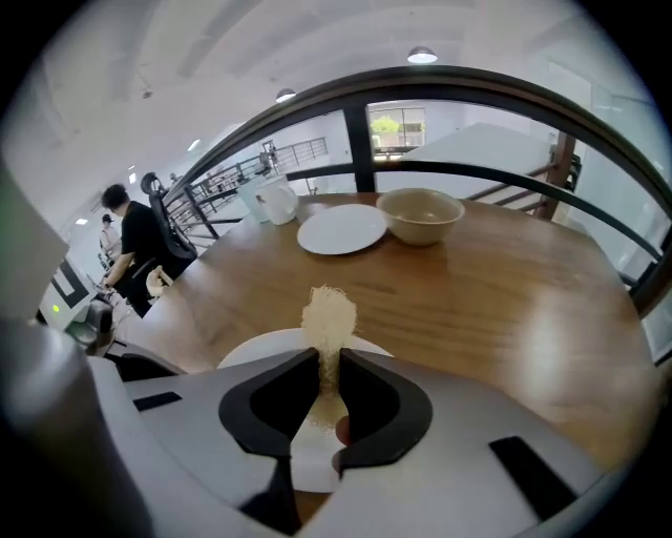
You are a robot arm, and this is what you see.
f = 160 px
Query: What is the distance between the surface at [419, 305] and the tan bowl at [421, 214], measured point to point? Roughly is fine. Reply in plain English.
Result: Close to 16 cm.
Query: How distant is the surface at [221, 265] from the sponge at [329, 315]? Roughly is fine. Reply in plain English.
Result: Close to 29 cm.
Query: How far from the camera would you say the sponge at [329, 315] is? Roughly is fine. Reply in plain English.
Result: I'd estimate 11 cm.
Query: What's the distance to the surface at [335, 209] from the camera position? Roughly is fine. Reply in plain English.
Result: 31 cm, roughly.
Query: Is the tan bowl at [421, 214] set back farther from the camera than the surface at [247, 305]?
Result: yes
